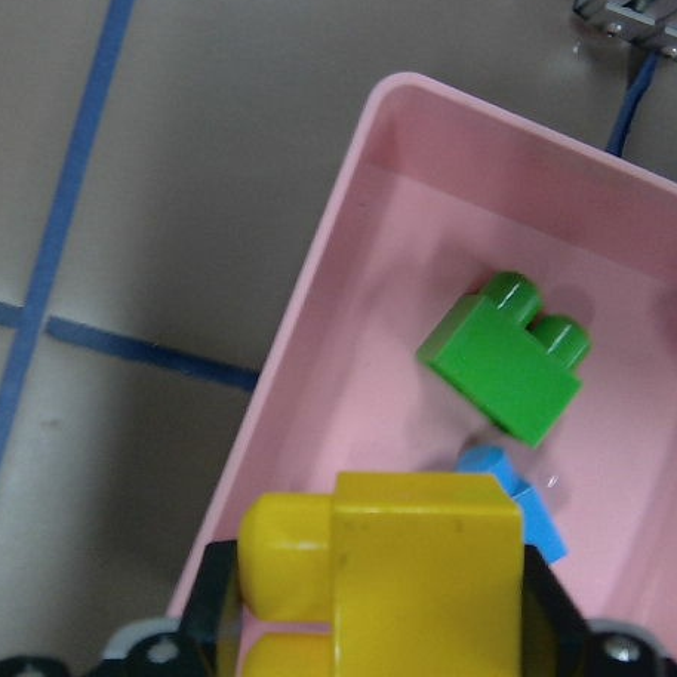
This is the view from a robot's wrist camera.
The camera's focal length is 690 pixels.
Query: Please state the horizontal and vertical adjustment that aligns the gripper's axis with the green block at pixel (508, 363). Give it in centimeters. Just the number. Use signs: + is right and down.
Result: (6.1, -2.9)
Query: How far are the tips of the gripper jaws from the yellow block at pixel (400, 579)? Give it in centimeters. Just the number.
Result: 2.4
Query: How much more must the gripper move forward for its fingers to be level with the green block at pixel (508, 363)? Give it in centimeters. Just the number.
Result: 12.0
